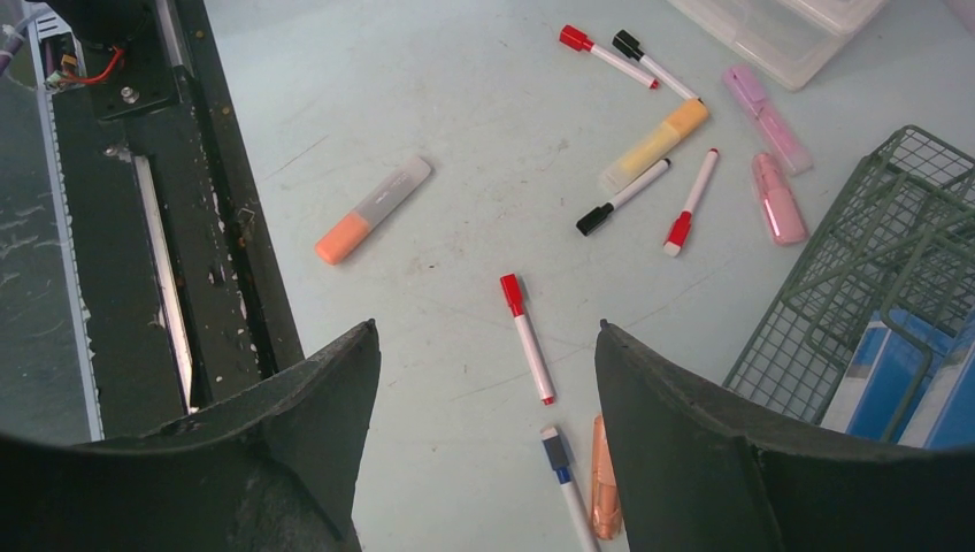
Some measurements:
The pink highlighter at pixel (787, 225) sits 16.3 in from the camera.
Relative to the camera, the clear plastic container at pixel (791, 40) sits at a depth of 16.8 in.
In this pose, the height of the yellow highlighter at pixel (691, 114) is 0.7 in.
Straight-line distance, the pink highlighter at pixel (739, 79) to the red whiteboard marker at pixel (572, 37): 6.3 in.
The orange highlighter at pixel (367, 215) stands 0.7 in high.
